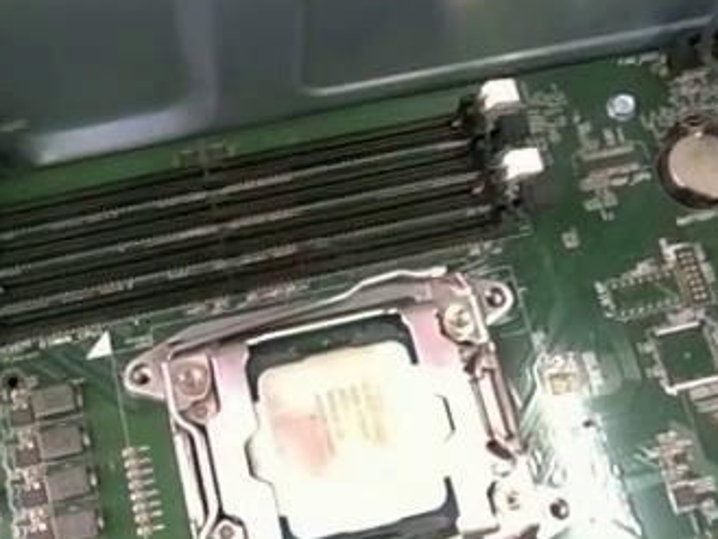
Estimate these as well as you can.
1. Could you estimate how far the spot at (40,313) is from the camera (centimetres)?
Somewhere near 21.4 centimetres.
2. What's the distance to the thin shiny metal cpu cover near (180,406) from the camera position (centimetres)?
The depth is 20.9 centimetres.
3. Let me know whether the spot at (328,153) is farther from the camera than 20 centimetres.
Yes
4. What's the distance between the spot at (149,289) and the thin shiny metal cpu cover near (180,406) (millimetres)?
It's about 32 millimetres.
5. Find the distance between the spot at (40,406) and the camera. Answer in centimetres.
20.4 centimetres.
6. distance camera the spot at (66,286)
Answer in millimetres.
The camera is 218 millimetres from the spot at (66,286).
